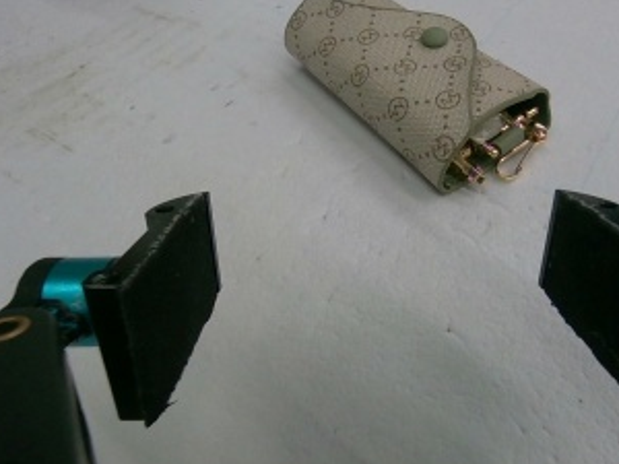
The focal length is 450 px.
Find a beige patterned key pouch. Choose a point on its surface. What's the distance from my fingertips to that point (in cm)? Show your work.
Where the fingertips would meet: pixel (379, 269), depth ≈ 11.2 cm
Beige patterned key pouch: pixel (459, 112), depth ≈ 14.9 cm
Forward = object depth - fingertip depth = 14.9 - 11.2 = 3.7 cm
Right of the fingertips ≈ 2.9 cm
Down from the fingertips ≈ -5.0 cm
Straight-line distance = √(forward² + right² + down²) = √(3.7² + 2.9² + (-5.0)²) = 6.9 cm
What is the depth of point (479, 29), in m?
0.234
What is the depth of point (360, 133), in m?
0.187
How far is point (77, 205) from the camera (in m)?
0.168
